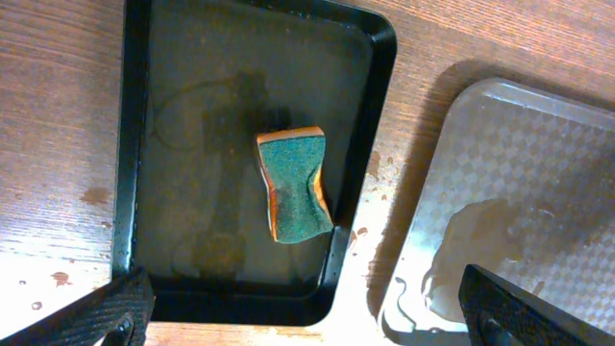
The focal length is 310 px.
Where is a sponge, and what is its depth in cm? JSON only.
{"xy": [295, 185], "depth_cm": 26.0}
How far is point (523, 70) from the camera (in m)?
0.306
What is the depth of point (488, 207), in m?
0.341
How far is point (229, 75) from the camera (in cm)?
25.6
